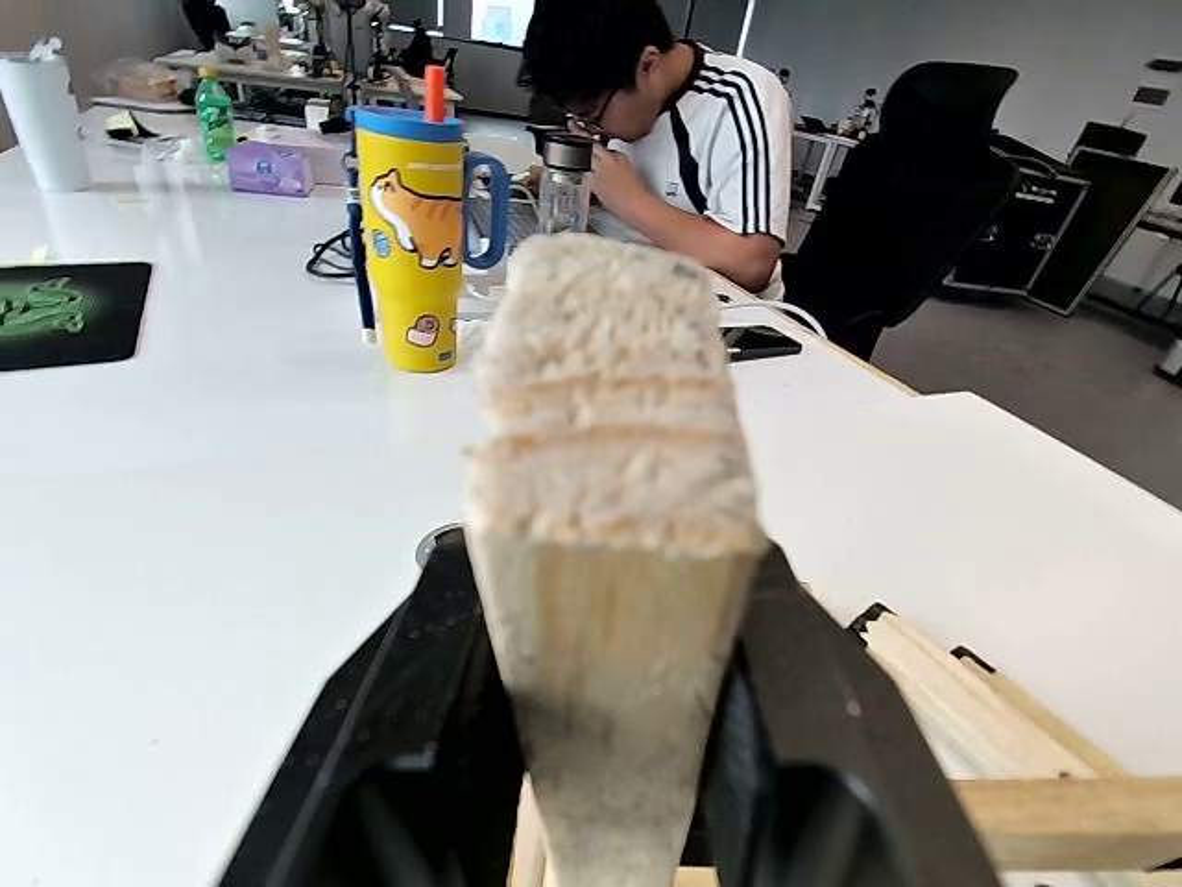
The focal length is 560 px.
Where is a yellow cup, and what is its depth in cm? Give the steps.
Position in the image: (416, 165)
Endpoints: (429, 122), (444, 369)
Size in pixels = sqrt((444 - 429)^2 + (369 - 122)^2) = 247 px
Physical size ≈ 20.8 cm
Depth = focal length * physical size / size in pixels = 560 * 20.8 / 247 = 47.2 cm
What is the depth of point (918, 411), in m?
0.626
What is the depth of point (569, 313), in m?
0.063
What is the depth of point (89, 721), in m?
0.246
